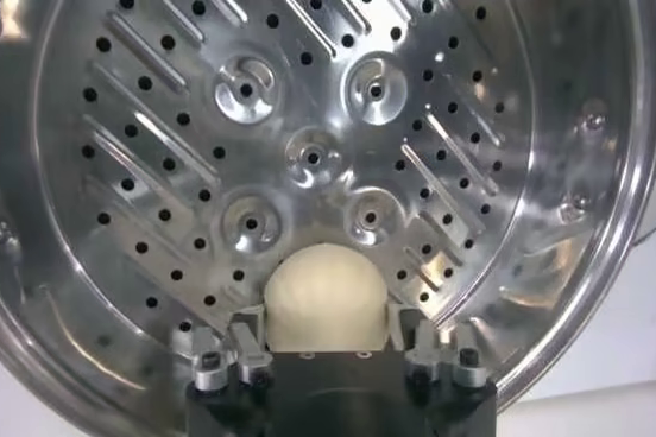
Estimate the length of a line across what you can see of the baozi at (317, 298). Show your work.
Actual span ≈ 7.5 cm
Edge pixels: (264, 298), (388, 298)
Span in the image = 388 − 264 = 124 px
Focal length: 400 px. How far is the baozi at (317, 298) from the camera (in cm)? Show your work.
Depth = focal length × actual span ÷ span in the image = 400 × 7.5 ÷ 124 = 24.2 cm
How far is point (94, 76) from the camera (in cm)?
19.4
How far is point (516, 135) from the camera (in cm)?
23.9
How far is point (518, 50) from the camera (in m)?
0.22
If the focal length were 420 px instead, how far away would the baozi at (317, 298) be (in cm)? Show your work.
Depth = focal length × actual span ÷ span in the image = 420 × 7.5 ÷ 124 = 25.4 cm
